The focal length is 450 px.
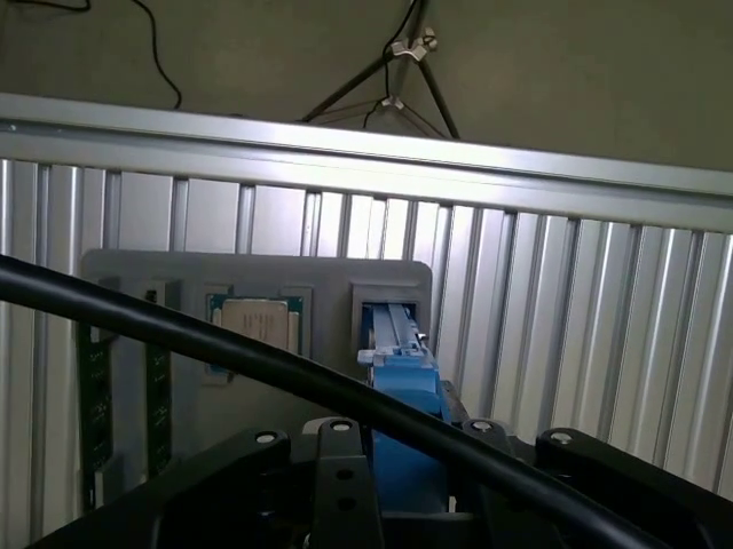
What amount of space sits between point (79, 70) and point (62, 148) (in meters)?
1.008

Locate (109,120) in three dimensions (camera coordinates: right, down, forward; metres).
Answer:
(-0.149, -0.092, 0.259)

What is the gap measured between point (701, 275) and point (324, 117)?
0.881 metres

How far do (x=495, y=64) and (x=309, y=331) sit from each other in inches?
42.53

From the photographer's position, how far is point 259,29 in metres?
1.058

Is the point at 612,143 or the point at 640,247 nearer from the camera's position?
the point at 640,247

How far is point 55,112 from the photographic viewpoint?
0.846 ft

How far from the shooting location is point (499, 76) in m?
1.115

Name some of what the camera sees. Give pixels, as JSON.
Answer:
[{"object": "black cable", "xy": [228, 343]}]

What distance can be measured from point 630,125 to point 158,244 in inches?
48.65

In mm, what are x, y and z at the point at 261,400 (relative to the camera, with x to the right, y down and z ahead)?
(-62, 72, 266)

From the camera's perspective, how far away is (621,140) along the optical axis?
44.72 inches

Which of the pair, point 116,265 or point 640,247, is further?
point 640,247

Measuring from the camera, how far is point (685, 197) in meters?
0.280

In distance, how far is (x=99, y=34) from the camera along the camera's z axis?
103.7cm

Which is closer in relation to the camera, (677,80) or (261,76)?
(261,76)

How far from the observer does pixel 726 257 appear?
0.284 meters

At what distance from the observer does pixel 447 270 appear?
276mm
